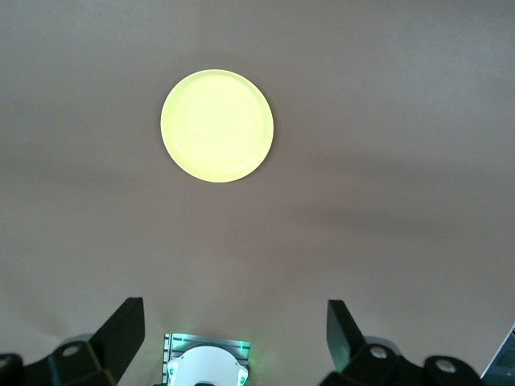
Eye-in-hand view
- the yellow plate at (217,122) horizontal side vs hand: left
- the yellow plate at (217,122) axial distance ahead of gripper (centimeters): 38.0
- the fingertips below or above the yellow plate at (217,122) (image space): below
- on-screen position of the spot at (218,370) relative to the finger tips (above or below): below
